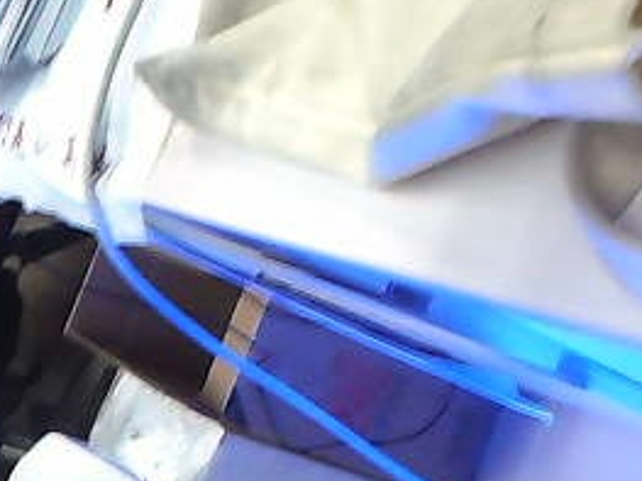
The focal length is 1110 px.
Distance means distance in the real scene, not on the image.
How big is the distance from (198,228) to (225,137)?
0.051 m

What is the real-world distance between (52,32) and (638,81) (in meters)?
0.515

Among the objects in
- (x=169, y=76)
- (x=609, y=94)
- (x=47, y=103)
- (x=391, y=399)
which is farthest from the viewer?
(x=391, y=399)

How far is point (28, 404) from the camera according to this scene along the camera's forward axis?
190.6cm

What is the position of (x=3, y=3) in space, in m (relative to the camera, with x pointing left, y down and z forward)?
(0.210, -0.157, 0.721)

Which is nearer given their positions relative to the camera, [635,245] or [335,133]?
[635,245]

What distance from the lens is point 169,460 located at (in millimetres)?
1403

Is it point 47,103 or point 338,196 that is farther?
point 47,103

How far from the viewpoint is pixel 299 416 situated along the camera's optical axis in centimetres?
133.6

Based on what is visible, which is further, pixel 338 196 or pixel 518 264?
pixel 338 196

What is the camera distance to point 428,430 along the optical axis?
1369mm

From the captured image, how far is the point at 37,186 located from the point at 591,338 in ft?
1.583

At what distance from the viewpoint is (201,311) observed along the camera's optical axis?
1.278 m

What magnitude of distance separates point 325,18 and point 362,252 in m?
0.107

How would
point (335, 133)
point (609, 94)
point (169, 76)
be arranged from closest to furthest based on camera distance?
point (609, 94) → point (335, 133) → point (169, 76)

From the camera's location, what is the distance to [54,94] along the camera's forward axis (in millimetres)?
710

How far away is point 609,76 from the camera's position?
0.893 ft

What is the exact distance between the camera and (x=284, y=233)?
48.8cm

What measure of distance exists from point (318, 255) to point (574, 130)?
0.145m

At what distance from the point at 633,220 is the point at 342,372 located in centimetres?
95.9

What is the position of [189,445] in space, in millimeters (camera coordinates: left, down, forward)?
(165, 257, 1378)

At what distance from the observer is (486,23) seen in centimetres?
32.5

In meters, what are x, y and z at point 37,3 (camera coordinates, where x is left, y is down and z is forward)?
(0.184, -0.155, 0.712)
